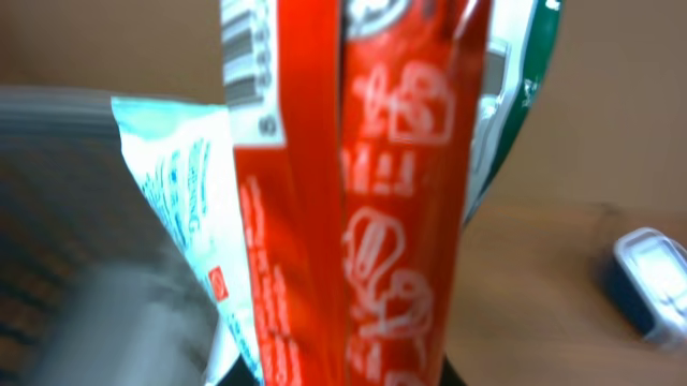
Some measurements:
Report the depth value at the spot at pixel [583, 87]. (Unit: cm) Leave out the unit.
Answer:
43.5
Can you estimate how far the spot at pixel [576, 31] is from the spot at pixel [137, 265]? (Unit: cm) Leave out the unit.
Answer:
60.9
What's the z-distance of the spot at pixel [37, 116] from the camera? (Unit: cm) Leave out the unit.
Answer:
29.8
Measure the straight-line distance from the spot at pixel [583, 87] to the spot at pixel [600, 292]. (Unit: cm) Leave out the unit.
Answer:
29.8
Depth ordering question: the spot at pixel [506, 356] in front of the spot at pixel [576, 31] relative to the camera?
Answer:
No
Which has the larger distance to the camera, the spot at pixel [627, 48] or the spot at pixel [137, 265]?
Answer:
spot at pixel [137, 265]
